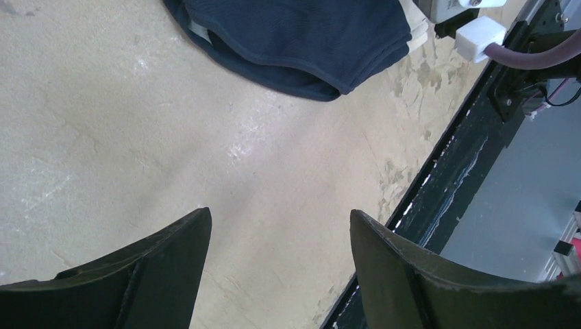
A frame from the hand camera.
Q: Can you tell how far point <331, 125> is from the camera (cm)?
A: 29 centimeters.
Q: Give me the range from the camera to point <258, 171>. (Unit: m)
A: Depth: 0.26 meters.
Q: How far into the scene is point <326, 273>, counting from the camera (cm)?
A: About 33 centimeters.
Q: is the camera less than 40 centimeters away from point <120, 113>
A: yes
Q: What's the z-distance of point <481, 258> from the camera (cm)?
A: Maybe 50 centimeters.
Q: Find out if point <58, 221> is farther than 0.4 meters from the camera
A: no
